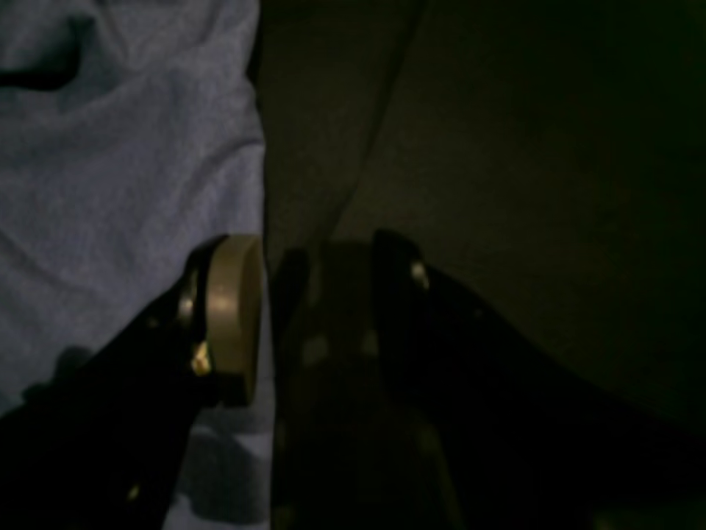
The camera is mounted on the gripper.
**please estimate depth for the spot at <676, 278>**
around 254 mm

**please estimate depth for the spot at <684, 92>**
around 287 mm

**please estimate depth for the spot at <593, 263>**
around 247 mm

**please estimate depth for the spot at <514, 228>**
around 244 mm

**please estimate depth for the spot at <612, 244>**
around 252 mm

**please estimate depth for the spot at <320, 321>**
around 209 mm

